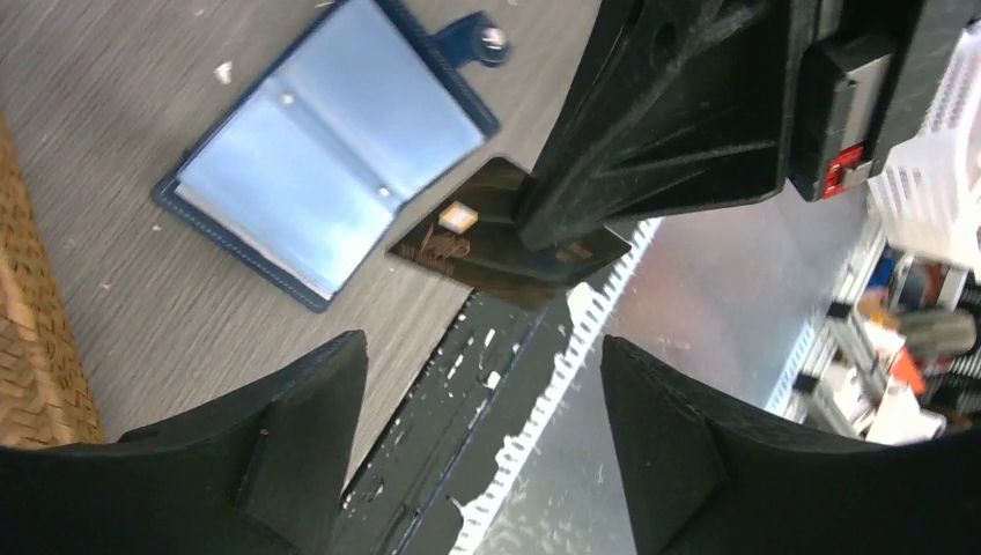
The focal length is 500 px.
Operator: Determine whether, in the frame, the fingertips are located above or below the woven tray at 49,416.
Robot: Above.
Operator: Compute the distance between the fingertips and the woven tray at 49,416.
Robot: 6.5 inches.
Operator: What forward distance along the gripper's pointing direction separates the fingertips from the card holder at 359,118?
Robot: 6.2 inches.
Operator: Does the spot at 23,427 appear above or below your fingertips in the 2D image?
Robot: Below.
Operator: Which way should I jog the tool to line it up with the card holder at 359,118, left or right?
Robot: Left.
